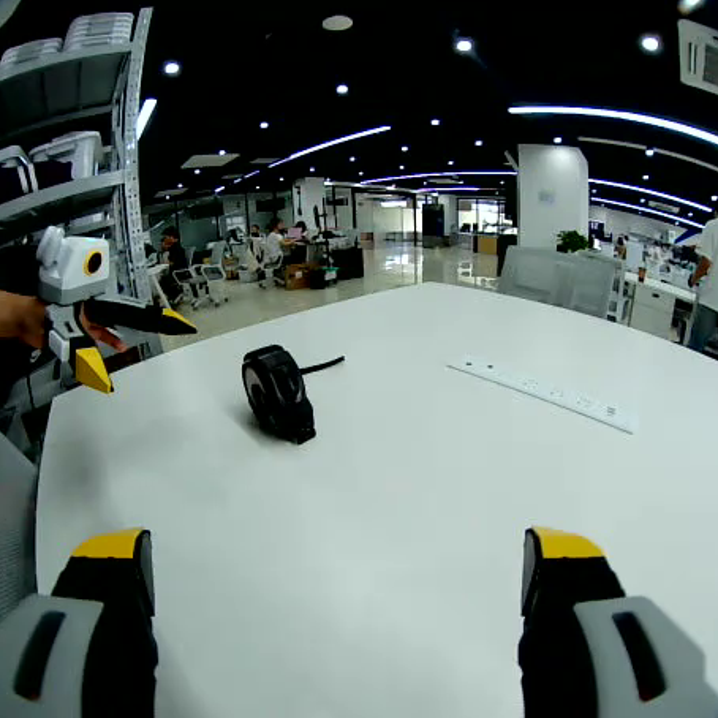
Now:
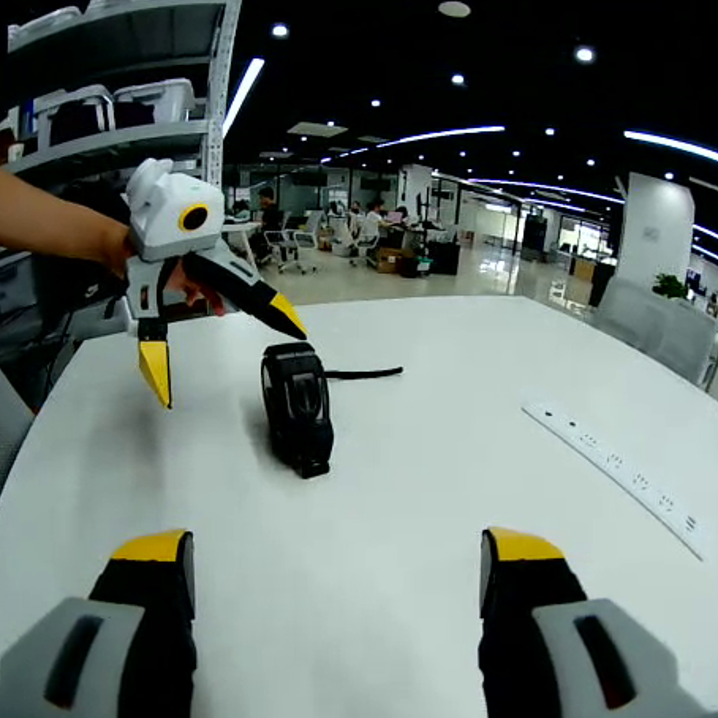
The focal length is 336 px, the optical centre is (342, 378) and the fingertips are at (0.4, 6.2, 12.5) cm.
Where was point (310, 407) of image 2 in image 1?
[294, 388]
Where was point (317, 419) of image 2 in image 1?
[297, 399]
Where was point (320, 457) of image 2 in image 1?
[308, 425]
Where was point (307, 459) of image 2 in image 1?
[299, 429]
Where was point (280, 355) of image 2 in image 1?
[260, 356]
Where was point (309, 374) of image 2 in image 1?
[283, 365]
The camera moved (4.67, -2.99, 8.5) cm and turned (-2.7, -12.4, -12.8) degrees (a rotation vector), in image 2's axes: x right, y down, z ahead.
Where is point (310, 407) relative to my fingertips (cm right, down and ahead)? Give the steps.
Same point in image 1: (294, 388)
Lens distortion: small
With the camera's turn undone = (294, 388) rotated by (2.7, 12.4, 12.8) degrees = (367, 369)
Parallax in x = 367 - 310 = 57 px
Pixels from centre = 367 - 342 = 25 px
Depth = (focal length · move right - pixels from centre · move ahead) / parallax = (336 · 4.67 - 25 · 8.5) / 57 = (1569.12 - 212.5) / 57 = 1356.62 / 57 = 23.8 cm
Right of the camera = (x - centre x) · depth / focal length = (310 - 342) · 23.8 / 336 = -2.3 cm
Down from the camera = (y - centre y) · depth / focal length = (407 - 378) · 23.8 / 336 = 2.1 cm
Offset = (right, down, depth) - fingertips = (-2.3, 2.1, 23.8) - (0.4, 6.2, 12.5) = (-2.7, -4.1, 11.3) cm
Between the fingers? no
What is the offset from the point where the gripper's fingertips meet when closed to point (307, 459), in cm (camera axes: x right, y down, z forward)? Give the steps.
Same point in image 1: (299, 429)
Lens distortion: small
With the camera's turn undone = (299, 429) rotated by (2.7, 12.4, 12.8) degrees = (363, 410)
Parallax in x = 363 - 307 = 56 px
Pixels from centre = 363 - 342 = 21 px
Depth = (focal length · move right - pixels from centre · move ahead) / parallax = (336 · 4.67 - 21 · 8.5) / 56 = (1569.12 - 178.5) / 56 = 1390.62 / 56 = 24.8 cm
Right of the camera ≈ -2.6 cm
Down from the camera ≈ 6.2 cm
Offset = (right, down, depth) - fingertips = (-2.6, 6.2, 24.8) - (0.4, 6.2, 12.5) = (-3.0, 0.0, 12.3) cm
Between the fingers? no
